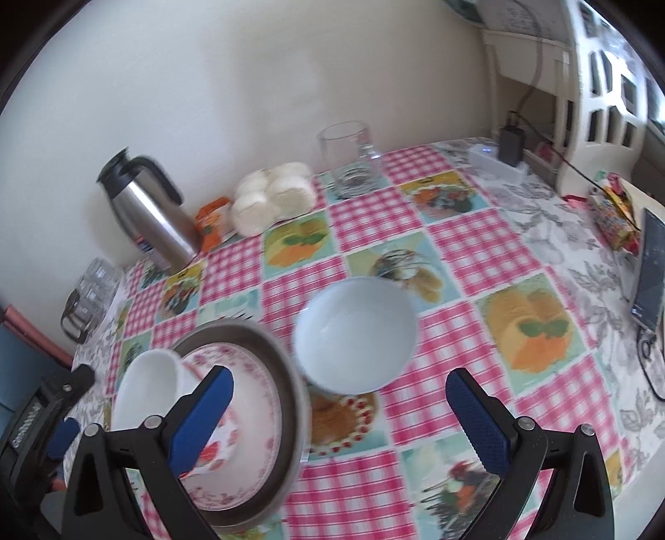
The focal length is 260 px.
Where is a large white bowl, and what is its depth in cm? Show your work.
Position in the image: (356, 332)
Endpoints: (294, 336), (417, 336)
Span in the image = 417 - 294 = 123 px
Physical span: about 11.1 cm
Distance from the camera = focal length * physical span / span in the image = 260 * 11.1 / 123 = 23.5 cm
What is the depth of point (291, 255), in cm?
37.2
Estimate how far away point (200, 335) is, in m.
0.27
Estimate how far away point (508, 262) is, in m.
0.27
